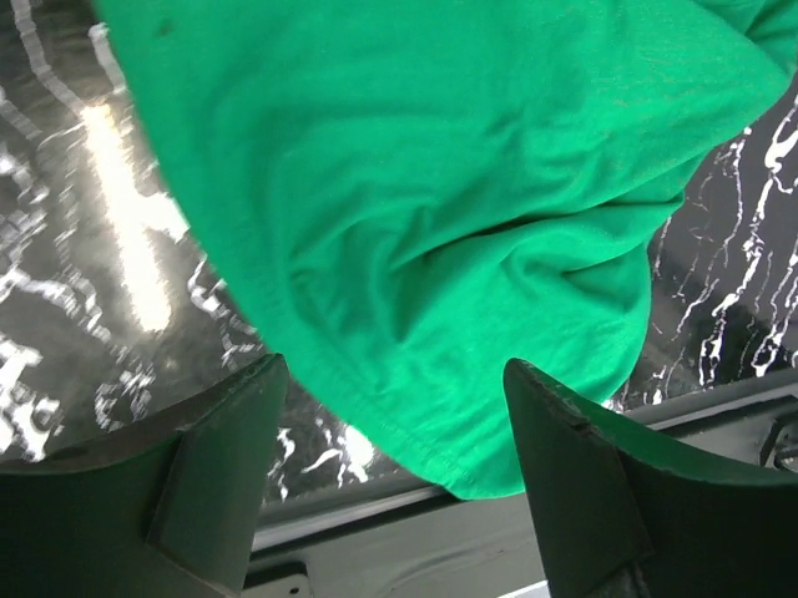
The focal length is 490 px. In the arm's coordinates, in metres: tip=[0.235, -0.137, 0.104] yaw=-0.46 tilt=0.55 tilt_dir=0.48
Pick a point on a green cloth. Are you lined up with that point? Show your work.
Green cloth: pixel (425, 187)
Going straight down, the gripper lands at: (329, 265)
Error right in the image ≈ 0.046 m
Error up in the image ≈ 0.035 m
Image right, in the arm's axes = (cos(yaw), sin(yaw)) = (cos(-0.46), sin(-0.46)) = (0.896, -0.444)
Image up, in the arm's axes = (-sin(yaw), cos(yaw)) = (0.444, 0.896)
Move = error right × image right + error up × image up = 0.046 × (0.896, -0.444) + 0.035 × (0.444, 0.896) = (0.057, 0.011) m
New position = tip + move = (0.235, -0.137) + (0.057, 0.011) = (0.292, -0.126) m
Length of the move = √(0.057² + 0.011²) = 0.058 m
Lined up (within 0.02 m)? 0.058 ≥ 0.02, so no
